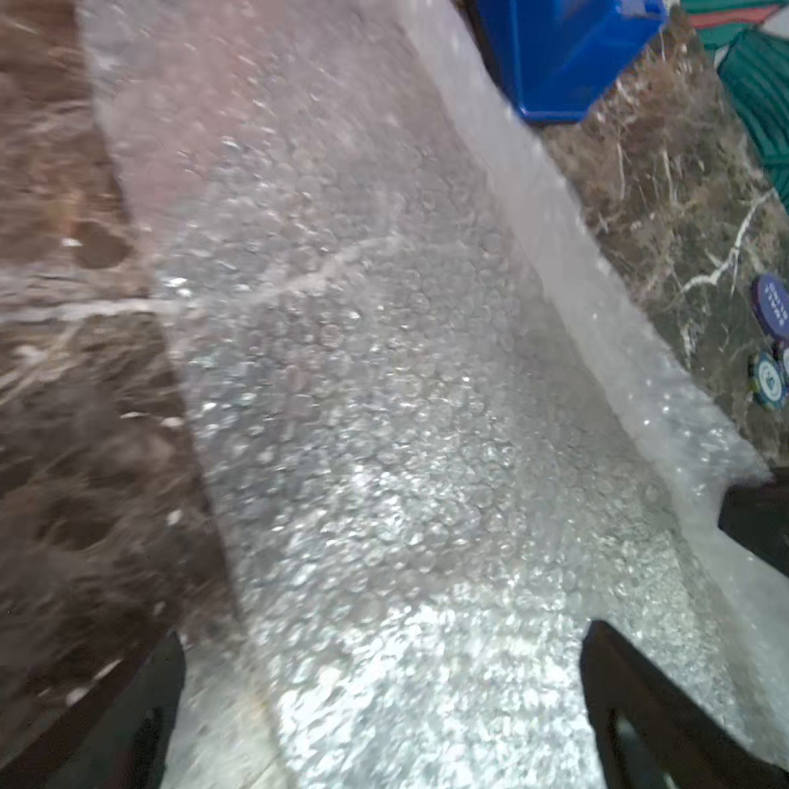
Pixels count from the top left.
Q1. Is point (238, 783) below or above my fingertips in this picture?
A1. In the picture, point (238, 783) is below the fingertips.

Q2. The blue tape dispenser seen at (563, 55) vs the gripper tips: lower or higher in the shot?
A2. In the shot, the blue tape dispenser seen at (563, 55) appears higher than the gripper tips.

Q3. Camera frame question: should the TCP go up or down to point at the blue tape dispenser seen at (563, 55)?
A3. The answer is up.

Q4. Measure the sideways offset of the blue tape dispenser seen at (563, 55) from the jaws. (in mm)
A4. I'd say 91 millimeters to the right.

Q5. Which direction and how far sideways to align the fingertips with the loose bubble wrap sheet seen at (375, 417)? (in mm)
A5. My estimate is 2 millimeters to the left.

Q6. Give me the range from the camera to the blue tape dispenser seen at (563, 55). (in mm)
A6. Estimated at 222 millimeters.

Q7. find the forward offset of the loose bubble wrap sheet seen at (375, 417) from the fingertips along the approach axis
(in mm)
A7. The loose bubble wrap sheet seen at (375, 417) is 96 millimeters ahead.

